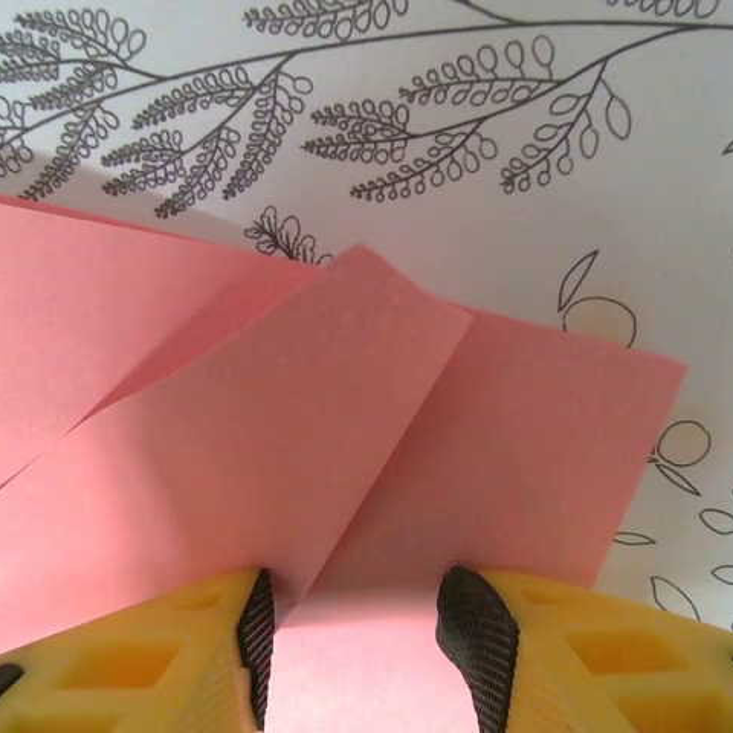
the pink paper located at (242, 461) up/down offset (gripper frame): up 24 millimetres
the pink paper located at (242, 461) lateral displacement: left 19 millimetres
depth of the pink paper located at (242, 461): 83 millimetres
